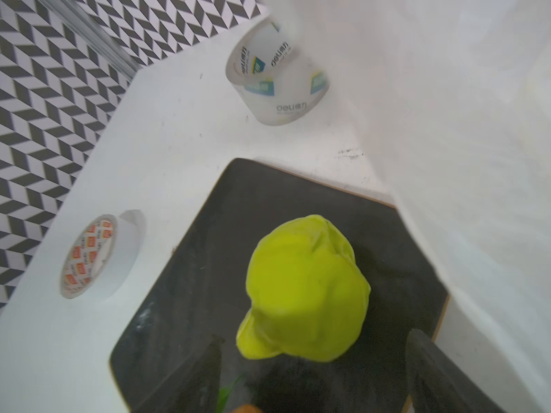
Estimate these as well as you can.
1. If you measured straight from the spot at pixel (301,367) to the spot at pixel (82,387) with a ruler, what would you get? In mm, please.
214 mm
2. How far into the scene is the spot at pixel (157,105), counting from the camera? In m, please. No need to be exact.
0.39 m
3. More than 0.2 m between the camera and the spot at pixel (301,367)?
no
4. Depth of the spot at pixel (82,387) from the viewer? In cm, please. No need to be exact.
22 cm
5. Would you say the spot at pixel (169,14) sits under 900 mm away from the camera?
yes
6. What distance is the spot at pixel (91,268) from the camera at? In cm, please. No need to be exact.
27 cm
